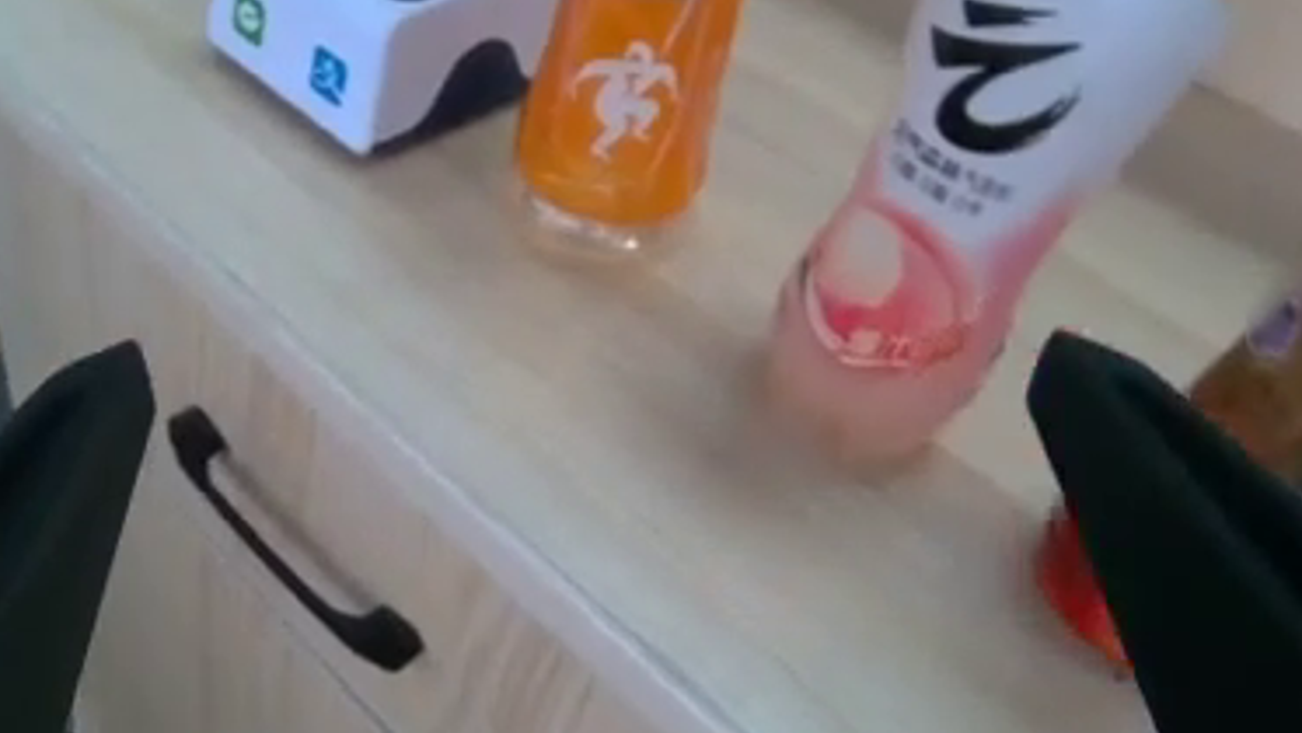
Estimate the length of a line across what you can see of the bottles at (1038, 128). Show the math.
True span ≈ 6.0 cm
Edge pixels: (908, 38), (1112, 179)
Span in the image = √((1112 − 908)² + (179 − 38)²) = 248 px
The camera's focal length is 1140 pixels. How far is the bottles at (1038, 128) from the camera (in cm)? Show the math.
Depth = focal length × true span ÷ span in the image = 1140 × 6.0 ÷ 248 = 27.6 cm
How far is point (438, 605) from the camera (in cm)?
35.8
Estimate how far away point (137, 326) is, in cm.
42.8
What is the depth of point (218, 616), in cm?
53.6
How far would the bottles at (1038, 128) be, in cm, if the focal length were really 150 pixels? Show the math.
Depth = focal length × true span ÷ span in the image = 150 × 6.0 ÷ 248 = 3.6 cm
